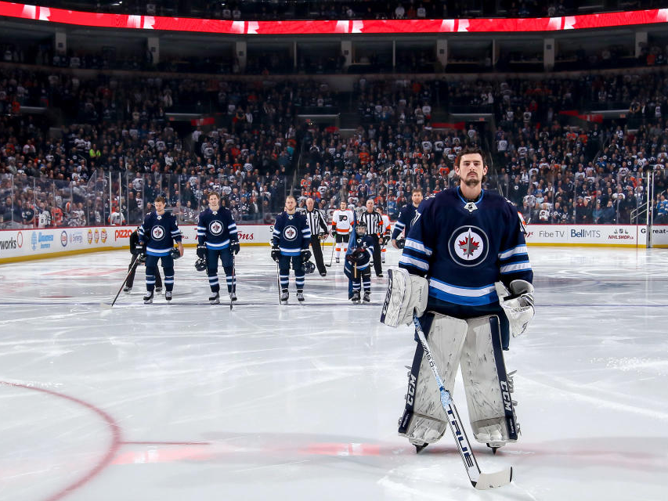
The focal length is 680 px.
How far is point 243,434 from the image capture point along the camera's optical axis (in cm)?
365

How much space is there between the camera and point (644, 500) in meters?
2.79

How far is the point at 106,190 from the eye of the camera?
66.3 feet

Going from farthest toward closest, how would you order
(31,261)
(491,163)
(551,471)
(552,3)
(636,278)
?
(552,3) → (491,163) → (31,261) → (636,278) → (551,471)

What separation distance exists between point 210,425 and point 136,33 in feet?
99.1

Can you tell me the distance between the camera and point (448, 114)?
31.1 m

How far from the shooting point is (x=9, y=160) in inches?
943

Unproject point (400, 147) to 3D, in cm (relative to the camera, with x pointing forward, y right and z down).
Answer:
(2865, 279, -432)

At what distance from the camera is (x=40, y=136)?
86.8 feet

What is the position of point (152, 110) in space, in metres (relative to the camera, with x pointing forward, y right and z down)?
(29.88, -7.98, -6.14)

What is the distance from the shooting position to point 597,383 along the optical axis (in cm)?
477

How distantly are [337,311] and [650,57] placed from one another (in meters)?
27.4

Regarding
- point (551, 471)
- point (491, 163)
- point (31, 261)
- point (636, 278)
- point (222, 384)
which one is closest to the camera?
point (551, 471)

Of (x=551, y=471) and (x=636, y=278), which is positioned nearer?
(x=551, y=471)

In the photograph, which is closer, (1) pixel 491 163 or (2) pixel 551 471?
(2) pixel 551 471

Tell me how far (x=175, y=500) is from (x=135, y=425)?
1.10m

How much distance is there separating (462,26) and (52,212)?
20.6 metres

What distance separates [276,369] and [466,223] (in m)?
2.41

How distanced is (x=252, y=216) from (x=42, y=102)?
11.9m

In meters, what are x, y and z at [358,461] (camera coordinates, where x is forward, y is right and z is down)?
(3.25, 0.12, 1.01)

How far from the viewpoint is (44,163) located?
81.4 ft

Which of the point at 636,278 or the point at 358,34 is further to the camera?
the point at 358,34

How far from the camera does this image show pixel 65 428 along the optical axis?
12.2ft
